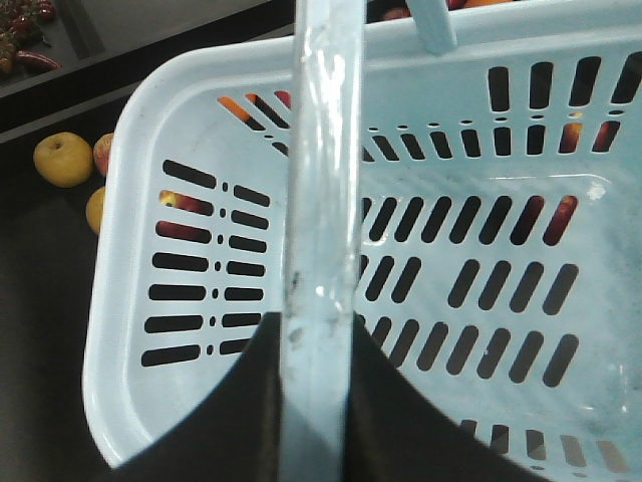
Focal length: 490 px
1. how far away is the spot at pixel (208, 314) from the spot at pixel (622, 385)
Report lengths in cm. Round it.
The distance is about 23 centimeters.
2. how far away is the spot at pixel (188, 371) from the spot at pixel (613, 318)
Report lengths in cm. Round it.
The distance is about 23 centimeters.
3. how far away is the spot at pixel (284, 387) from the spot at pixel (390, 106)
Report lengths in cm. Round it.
The distance is about 20 centimeters.
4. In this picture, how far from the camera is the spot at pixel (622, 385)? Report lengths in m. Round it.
0.27 meters or so.
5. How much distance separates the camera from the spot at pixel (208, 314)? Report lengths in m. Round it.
Estimated at 0.29 meters.
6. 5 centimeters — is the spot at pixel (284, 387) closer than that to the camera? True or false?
false
